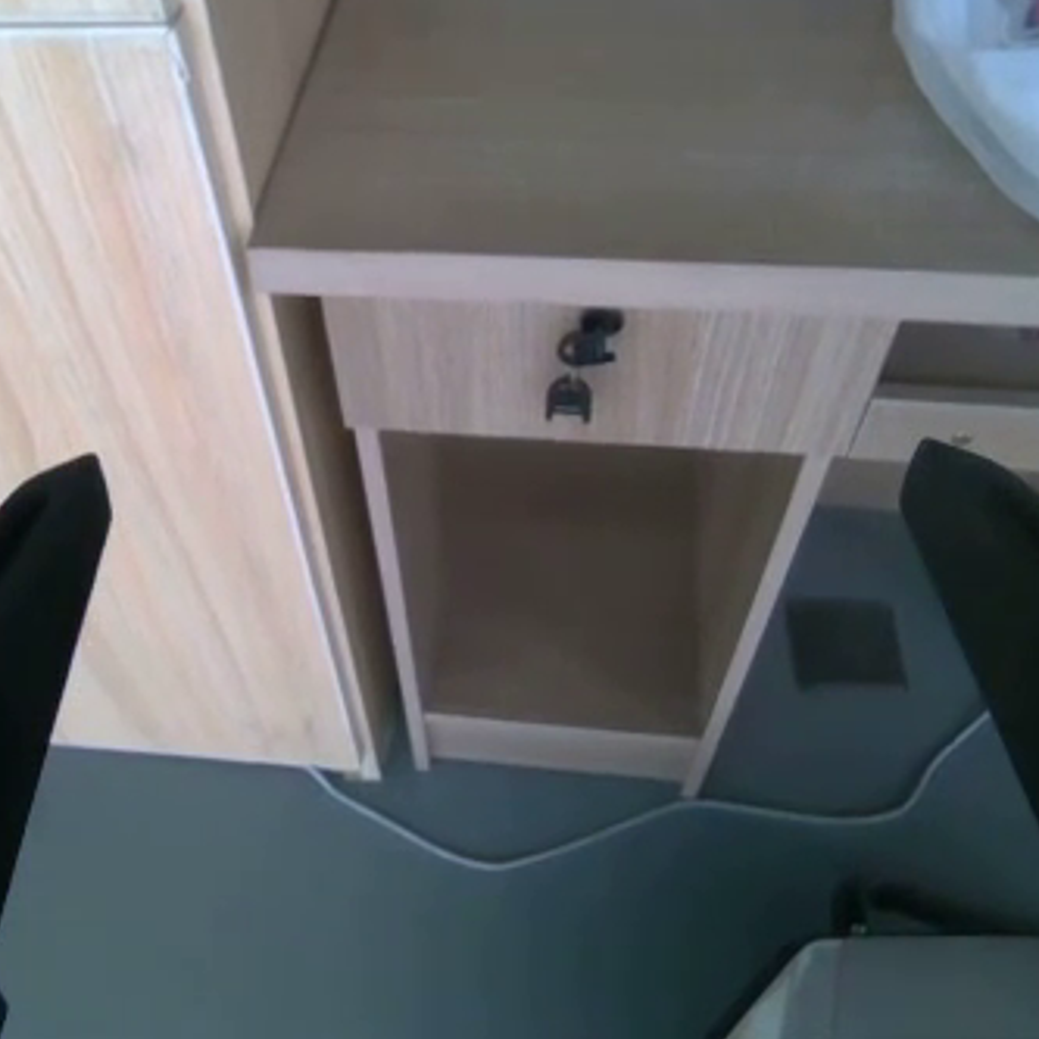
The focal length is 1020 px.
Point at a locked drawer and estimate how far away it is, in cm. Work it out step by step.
Location: (644, 379)
Endpoints: (336, 367), (872, 386)
Size in the image = √((872 - 336)² + (386 - 367)²) = 536 px
True size ≈ 29.7 cm
Depth = focal length · true size / size in the image = 1020 · 29.7 / 536 = 56.5 cm
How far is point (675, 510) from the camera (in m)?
1.115
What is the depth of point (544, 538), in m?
1.102
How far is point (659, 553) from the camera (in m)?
1.081
